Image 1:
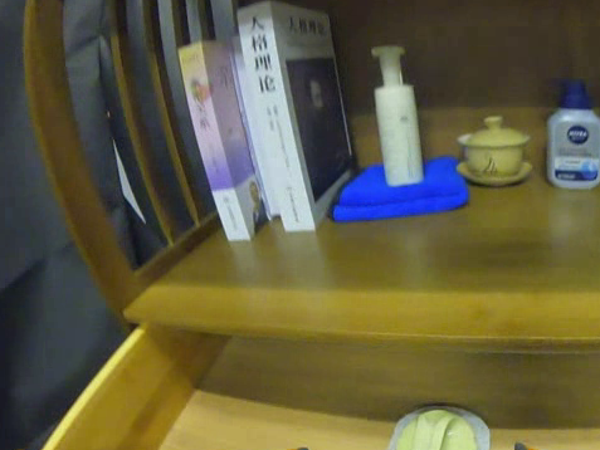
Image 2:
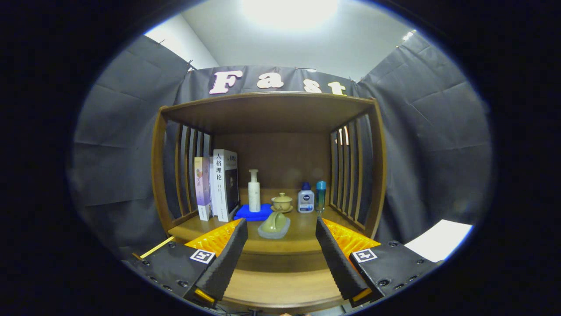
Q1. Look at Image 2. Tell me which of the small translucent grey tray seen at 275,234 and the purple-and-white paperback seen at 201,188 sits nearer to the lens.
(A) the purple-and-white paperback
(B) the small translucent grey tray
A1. B

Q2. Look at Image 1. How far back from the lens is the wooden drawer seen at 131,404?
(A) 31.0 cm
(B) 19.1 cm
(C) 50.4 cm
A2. A

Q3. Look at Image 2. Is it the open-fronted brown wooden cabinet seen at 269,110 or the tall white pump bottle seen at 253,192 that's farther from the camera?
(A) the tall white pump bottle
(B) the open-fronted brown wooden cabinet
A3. A

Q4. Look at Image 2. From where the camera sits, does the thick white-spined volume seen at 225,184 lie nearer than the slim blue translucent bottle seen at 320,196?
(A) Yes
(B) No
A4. A

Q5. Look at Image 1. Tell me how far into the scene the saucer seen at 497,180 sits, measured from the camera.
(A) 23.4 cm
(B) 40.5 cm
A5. B

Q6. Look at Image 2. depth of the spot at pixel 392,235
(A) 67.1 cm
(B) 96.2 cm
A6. A

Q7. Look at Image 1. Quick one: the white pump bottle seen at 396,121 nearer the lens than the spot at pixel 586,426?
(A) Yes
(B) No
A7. B

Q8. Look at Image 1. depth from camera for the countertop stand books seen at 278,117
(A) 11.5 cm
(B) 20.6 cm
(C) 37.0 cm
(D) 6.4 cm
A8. C

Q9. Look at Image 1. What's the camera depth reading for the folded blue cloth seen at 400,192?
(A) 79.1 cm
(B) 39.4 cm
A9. B

